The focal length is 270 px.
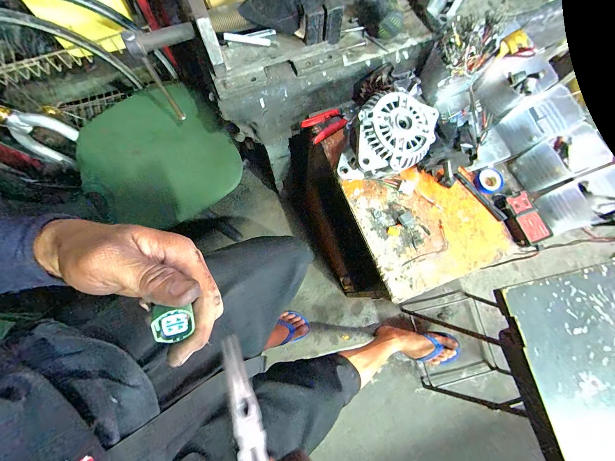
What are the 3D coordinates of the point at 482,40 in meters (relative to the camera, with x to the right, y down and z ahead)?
(0.347, -0.378, 0.537)

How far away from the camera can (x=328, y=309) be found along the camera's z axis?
0.99m

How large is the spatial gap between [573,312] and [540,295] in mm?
66

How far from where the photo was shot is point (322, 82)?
0.56 meters

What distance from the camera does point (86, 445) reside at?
0.27 m

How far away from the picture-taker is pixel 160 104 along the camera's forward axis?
775 mm

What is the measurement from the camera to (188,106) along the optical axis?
0.77 m

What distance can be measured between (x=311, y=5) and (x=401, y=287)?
532mm

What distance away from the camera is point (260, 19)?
492 mm

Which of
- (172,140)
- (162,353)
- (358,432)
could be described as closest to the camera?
(162,353)

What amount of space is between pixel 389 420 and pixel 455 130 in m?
0.94

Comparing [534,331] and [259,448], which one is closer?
[259,448]

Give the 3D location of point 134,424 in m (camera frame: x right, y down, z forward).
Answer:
(-0.187, 0.210, 0.293)

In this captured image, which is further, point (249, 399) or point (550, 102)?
point (550, 102)

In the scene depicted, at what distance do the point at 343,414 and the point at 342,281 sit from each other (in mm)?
495

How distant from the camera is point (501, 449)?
2.829 ft

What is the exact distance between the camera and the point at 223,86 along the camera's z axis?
515mm

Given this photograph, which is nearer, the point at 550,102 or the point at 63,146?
the point at 550,102

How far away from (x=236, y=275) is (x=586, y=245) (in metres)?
1.38

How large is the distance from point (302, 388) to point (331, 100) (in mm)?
600

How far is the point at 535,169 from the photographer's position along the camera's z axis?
56.4 cm

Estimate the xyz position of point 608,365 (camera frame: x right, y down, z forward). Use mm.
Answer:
(539, 242, 485)

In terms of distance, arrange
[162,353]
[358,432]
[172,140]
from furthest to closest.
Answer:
[358,432]
[172,140]
[162,353]
